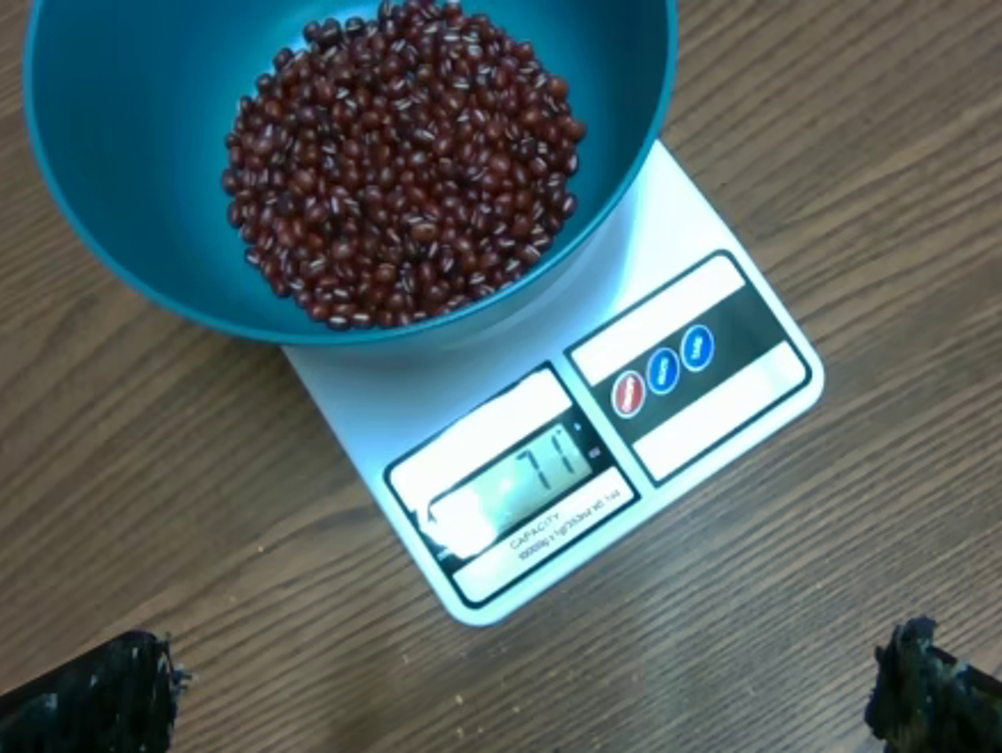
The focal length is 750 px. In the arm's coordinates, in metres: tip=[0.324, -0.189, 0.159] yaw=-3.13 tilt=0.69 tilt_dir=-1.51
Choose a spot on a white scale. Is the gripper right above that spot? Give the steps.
White scale: pixel (529, 438)
Spot straight below the gripper: (551, 623)
Gap right in the image ≈ -0.007 m
Gap up in the image ≈ 0.060 m
Image right, in the arm's axes = (cos(yaw), sin(yaw)) = (cos(-3.13), sin(-3.13)) = (-1.000, -0.012)
Image up, in the arm's axes = (-sin(yaw), cos(yaw)) = (0.012, -1.000)
Move = gap right × image right + gap up × image up = -0.007 × (-1.000, -0.012) + 0.060 × (0.012, -1.000) = (0.008, -0.060) m
Goal = tip + move = (0.324, -0.189) + (0.008, -0.060) = (0.332, -0.249) m
Length of the move = √(0.008² + (-0.060)²) = 0.061 m
Lined up (within 0.02 m)? 0.061 ≥ 0.02, so no
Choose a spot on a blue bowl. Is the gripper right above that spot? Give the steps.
Blue bowl: pixel (145, 67)
Spot straight below the gripper: (551, 623)
Gap right in the image ≈ -0.121 m
Gap up in the image ≈ 0.161 m
Image right, in the arm's axes = (cos(yaw), sin(yaw)) = (cos(-3.13), sin(-3.13)) = (-1.000, -0.012)
Image up, in the arm's axes = (-sin(yaw), cos(yaw)) = (0.012, -1.000)
Move = gap right × image right + gap up × image up = -0.121 × (-1.000, -0.012) + 0.161 × (0.012, -1.000) = (0.123, -0.160) m
Goal = tip + move = (0.324, -0.189) + (0.123, -0.160) = (0.447, -0.349) m
Length of the move = √(0.123² + (-0.160)²) = 0.202 m
Lined up (within 0.02 m)? 0.202 ≥ 0.02, so no
